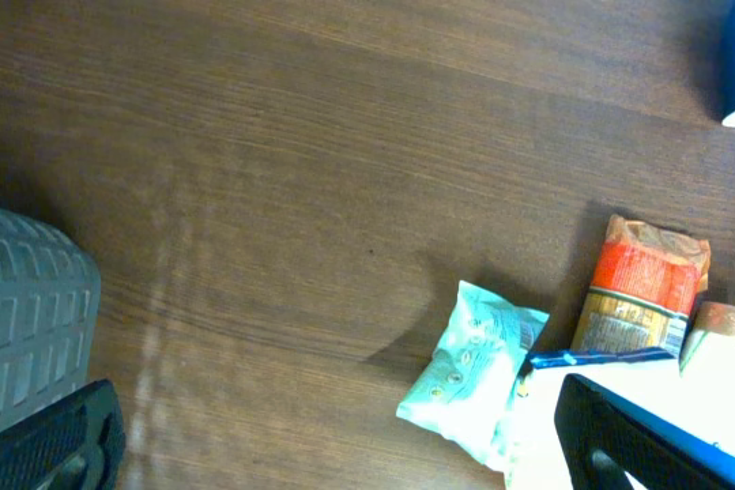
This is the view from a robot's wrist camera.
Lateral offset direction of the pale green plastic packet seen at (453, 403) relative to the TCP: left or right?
Right.
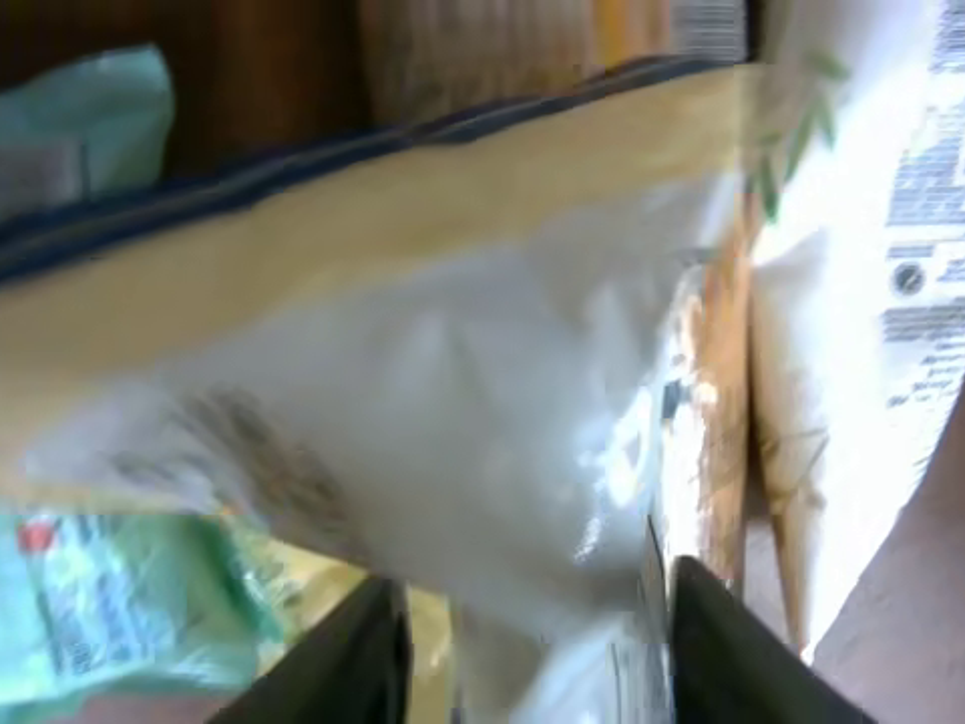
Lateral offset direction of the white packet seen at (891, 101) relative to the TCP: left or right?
Right.
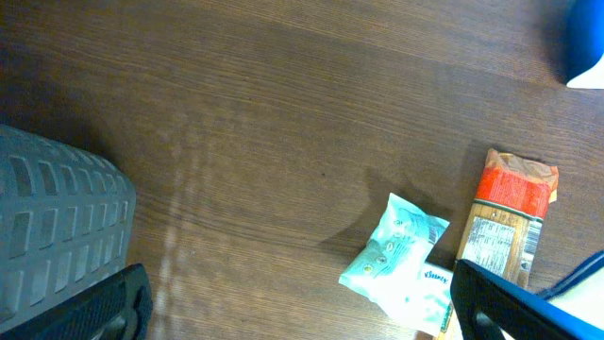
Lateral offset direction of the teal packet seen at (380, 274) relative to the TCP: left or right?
Right.
